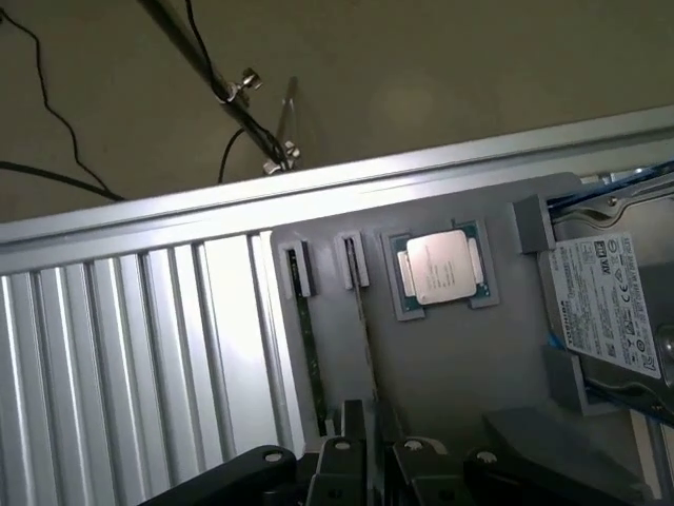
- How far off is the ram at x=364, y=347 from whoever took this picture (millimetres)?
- Maybe 265 millimetres.
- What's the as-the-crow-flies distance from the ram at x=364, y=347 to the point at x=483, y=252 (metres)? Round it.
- It's about 0.09 metres.
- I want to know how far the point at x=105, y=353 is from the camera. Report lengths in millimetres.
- Around 282 millimetres.
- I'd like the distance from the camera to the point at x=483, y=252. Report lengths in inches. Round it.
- About 10 inches from the camera.
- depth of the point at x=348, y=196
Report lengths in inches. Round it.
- I'd estimate 11 inches.
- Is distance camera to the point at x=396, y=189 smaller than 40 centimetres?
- Yes.
